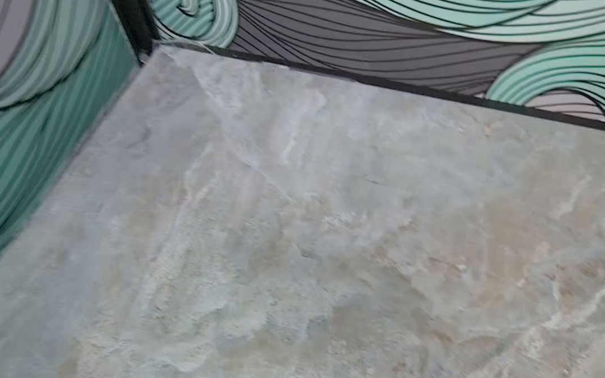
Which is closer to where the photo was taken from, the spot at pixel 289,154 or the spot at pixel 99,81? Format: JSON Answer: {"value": "spot at pixel 289,154"}
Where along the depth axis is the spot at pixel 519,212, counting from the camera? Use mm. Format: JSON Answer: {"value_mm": 351}
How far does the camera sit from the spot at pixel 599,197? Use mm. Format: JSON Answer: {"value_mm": 356}
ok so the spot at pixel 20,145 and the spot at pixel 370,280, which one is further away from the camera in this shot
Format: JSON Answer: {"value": "spot at pixel 20,145"}
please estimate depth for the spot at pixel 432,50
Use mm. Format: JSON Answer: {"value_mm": 468}
